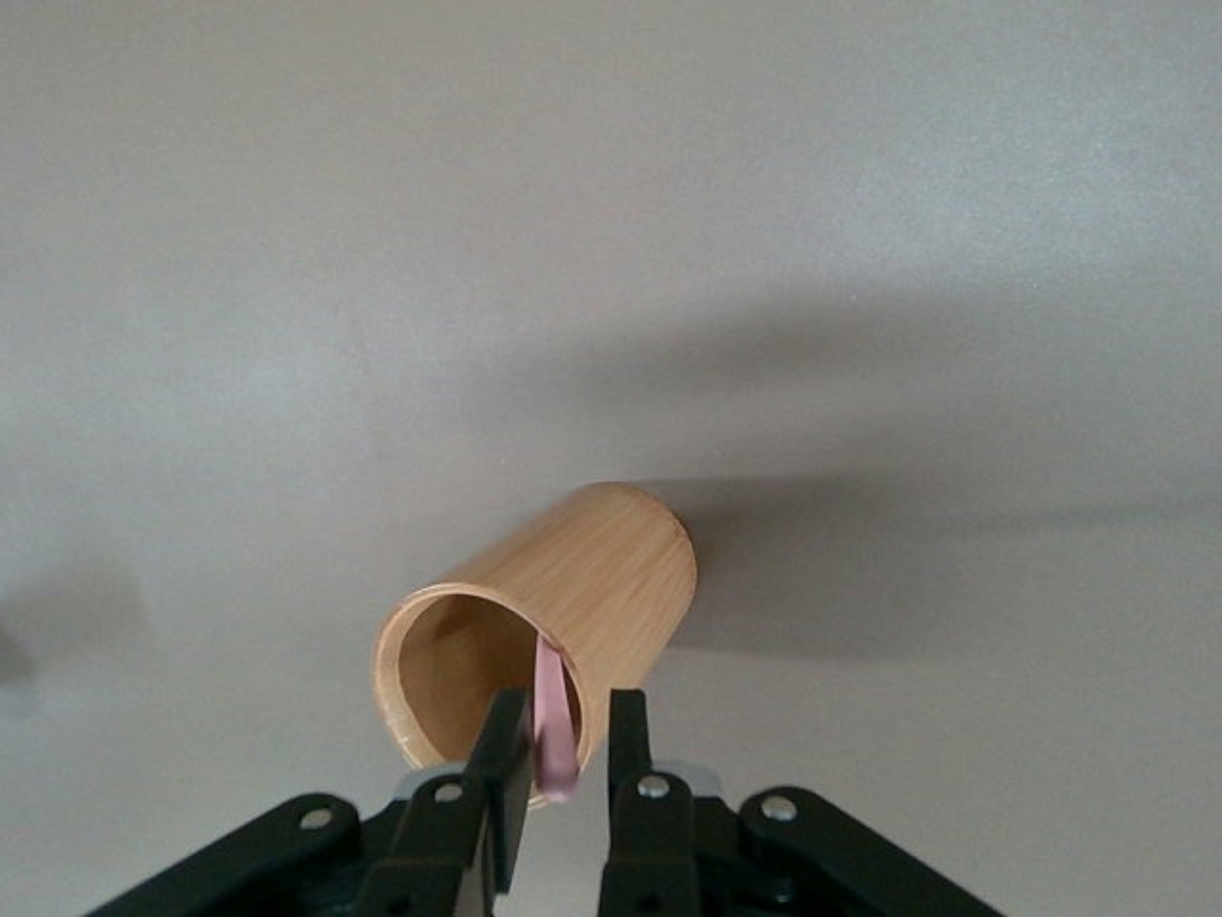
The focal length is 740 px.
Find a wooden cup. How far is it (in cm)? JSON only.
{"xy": [596, 577], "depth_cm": 25.9}
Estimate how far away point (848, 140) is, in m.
0.278
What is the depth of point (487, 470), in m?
0.369
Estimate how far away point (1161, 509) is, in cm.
27.0
